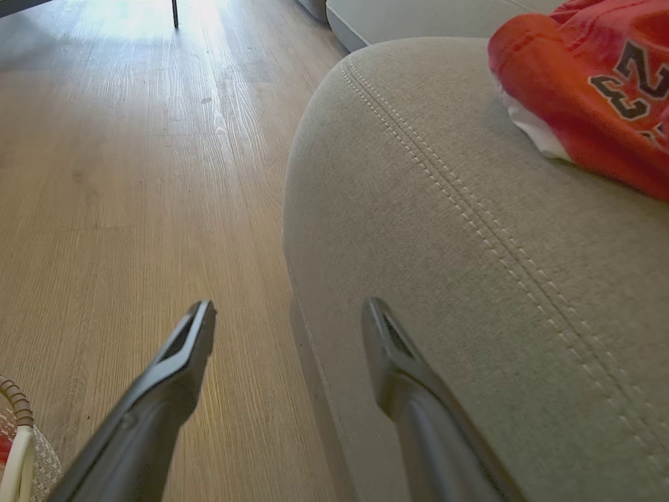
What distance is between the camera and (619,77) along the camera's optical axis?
0.19m

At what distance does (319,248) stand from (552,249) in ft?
0.59

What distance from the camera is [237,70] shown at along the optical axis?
41.29 inches

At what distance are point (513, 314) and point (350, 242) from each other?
120 mm

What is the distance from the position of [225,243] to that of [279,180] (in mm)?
196

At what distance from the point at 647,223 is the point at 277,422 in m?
0.37

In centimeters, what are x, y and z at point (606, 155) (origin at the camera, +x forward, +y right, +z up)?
(17.8, 12.1, 4.3)

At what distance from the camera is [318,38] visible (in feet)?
4.33

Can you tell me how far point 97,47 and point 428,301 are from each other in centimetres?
134.7

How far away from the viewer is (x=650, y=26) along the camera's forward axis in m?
0.18

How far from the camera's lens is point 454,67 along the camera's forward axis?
0.25 m

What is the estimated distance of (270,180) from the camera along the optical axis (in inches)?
28.17

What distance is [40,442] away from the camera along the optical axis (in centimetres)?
27.1

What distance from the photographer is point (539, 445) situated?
0.14m

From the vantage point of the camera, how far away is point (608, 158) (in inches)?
6.99

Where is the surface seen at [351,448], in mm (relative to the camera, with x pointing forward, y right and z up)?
(288, 13, -153)

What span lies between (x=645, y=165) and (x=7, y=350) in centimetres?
61.0

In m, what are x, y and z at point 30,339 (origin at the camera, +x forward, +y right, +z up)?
(0.417, -0.388, -0.115)

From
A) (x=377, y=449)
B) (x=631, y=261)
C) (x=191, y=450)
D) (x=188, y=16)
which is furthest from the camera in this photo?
(x=188, y=16)

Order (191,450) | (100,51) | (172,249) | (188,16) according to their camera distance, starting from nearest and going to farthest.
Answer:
(191,450)
(172,249)
(100,51)
(188,16)

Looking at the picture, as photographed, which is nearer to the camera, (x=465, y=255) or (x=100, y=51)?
(x=465, y=255)

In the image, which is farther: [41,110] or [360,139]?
[41,110]

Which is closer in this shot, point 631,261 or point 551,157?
point 631,261
